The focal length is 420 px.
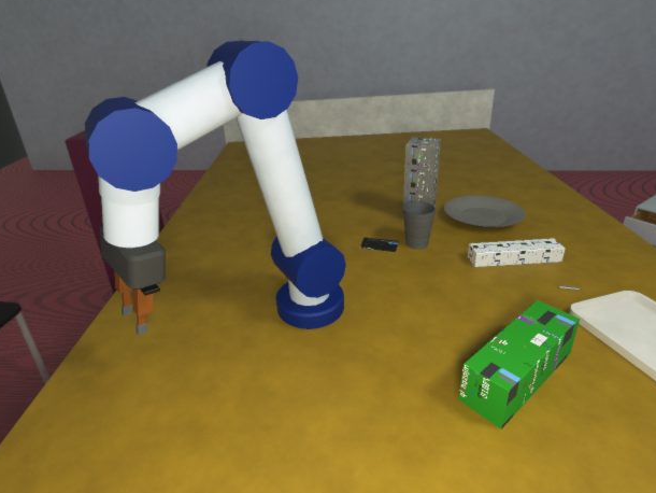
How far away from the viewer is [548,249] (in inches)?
36.45

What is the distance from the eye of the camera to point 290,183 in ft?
2.12

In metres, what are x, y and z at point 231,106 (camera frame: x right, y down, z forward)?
(-0.129, -0.188, 0.544)

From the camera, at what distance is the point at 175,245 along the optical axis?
3.499 ft

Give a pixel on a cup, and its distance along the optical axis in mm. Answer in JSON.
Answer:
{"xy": [418, 223], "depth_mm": 967}

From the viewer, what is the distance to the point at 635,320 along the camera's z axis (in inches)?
30.40

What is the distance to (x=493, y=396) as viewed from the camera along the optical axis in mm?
582

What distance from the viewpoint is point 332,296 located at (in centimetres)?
80.1

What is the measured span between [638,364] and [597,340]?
0.06 metres

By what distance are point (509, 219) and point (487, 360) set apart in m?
0.61

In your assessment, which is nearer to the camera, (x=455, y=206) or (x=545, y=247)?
(x=545, y=247)

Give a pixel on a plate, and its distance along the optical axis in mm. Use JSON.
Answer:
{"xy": [484, 211], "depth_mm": 1164}

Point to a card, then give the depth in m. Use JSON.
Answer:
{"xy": [380, 244], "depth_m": 1.033}

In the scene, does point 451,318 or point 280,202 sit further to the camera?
point 451,318

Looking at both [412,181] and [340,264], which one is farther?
[412,181]

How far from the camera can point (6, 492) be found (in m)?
0.52

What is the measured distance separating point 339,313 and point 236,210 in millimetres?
591

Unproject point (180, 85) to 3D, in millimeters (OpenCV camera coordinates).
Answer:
(-190, -206, 515)

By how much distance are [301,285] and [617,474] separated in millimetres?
471

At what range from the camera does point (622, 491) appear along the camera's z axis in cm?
52.4
